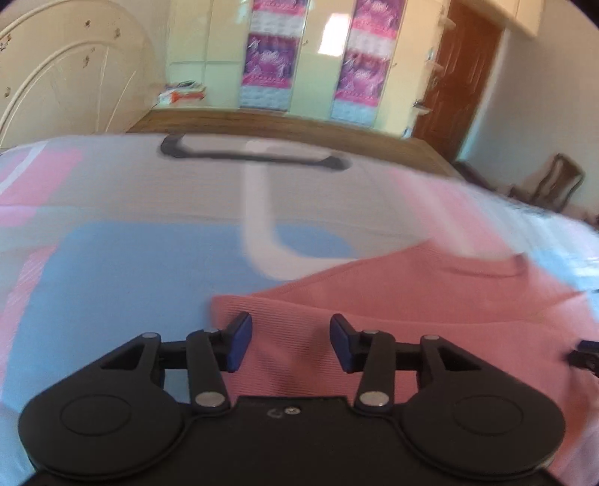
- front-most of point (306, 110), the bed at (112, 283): the bed at (112, 283)
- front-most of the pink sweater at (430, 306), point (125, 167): the pink sweater at (430, 306)
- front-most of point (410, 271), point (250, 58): point (410, 271)
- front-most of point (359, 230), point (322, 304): point (322, 304)
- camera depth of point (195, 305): 6.5 inches
